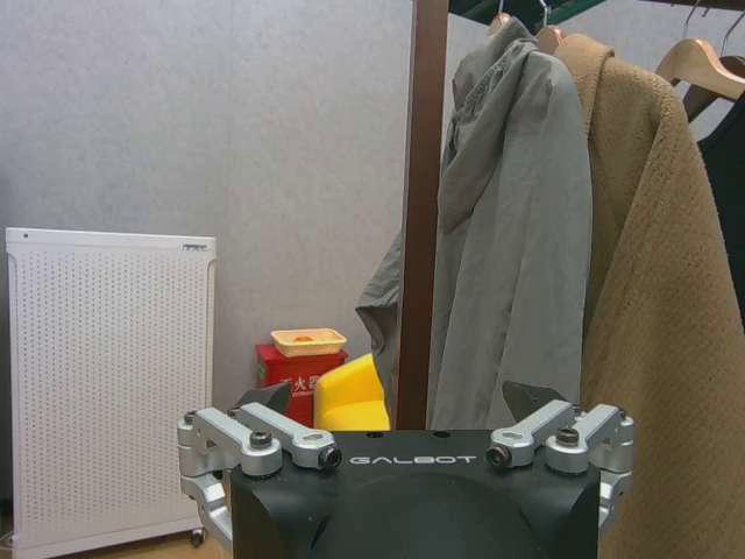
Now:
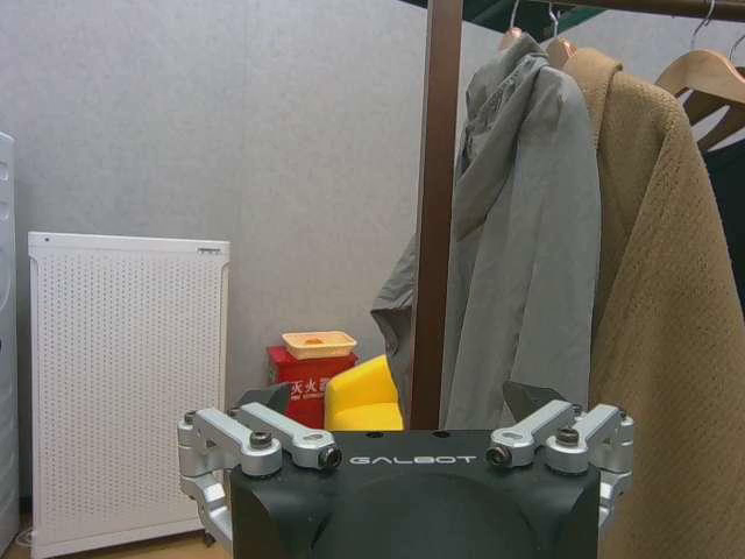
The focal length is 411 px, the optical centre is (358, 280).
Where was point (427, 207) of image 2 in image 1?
[413, 200]
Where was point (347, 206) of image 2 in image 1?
[336, 202]
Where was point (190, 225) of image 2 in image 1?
[176, 221]
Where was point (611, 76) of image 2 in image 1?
[603, 62]
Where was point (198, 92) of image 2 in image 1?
[183, 85]
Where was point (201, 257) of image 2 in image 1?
[187, 254]
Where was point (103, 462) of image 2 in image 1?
[86, 464]
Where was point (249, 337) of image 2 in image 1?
[238, 334]
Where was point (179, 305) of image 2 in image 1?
[164, 303]
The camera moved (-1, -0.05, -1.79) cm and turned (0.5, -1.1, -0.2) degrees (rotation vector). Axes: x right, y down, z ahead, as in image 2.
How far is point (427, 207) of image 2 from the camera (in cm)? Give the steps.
Match in image 1: (413, 200)
Lens distortion: small
With the camera's turn undone = (413, 200) rotated by (-0.5, 1.1, 0.2) degrees = (421, 204)
Shift in x = 421 − 427 = -6 px, too small to triangulate
Depth by eye ≈ 52.1 cm
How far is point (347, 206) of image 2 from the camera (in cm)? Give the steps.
Match in image 1: (336, 202)
Lens distortion: small
With the camera's turn undone = (336, 202) rotated by (-0.5, 1.1, 0.2) degrees = (344, 206)
Shift in x = 344 − 347 = -3 px, too small to triangulate
Depth by eye ≈ 198.1 cm
